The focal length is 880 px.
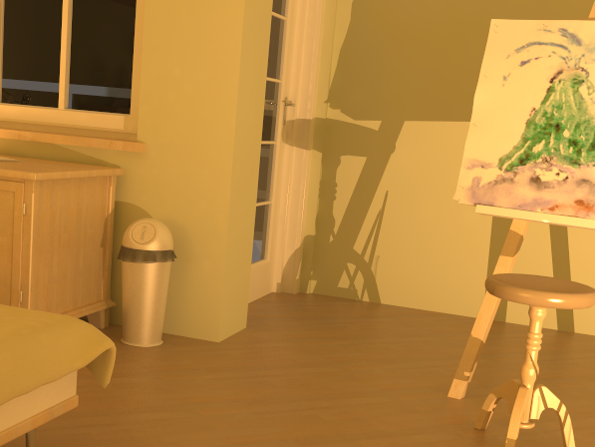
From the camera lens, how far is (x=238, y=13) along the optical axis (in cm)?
373

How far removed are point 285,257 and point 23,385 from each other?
10.3ft

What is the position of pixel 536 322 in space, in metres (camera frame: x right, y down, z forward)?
(0.77, 0.32, 2.84)

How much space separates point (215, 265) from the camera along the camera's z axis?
3856 millimetres

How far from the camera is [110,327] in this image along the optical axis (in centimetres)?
396

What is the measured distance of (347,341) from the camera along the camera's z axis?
4.11 meters

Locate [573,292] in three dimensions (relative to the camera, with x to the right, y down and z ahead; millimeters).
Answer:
(864, 218, 2787)

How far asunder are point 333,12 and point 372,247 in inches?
52.4

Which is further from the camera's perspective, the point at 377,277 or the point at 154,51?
the point at 377,277

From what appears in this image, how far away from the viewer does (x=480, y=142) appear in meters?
3.41

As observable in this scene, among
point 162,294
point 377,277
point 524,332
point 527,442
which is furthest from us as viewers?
point 377,277

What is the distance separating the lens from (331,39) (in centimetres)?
502

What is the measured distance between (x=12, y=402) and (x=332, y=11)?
344 cm

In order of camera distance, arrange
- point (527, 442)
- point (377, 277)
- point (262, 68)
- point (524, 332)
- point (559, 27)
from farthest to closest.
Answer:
point (377, 277)
point (524, 332)
point (262, 68)
point (559, 27)
point (527, 442)

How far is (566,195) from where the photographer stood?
321cm

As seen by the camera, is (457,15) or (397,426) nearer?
(397,426)

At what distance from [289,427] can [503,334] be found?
2.01 m

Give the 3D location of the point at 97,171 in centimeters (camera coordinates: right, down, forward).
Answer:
(-84, -22, 370)

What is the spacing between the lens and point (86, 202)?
372 cm

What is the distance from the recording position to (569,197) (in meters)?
3.20

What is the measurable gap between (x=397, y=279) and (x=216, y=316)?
1.50 metres

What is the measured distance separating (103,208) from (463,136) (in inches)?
81.3

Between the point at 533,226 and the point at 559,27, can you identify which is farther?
the point at 533,226
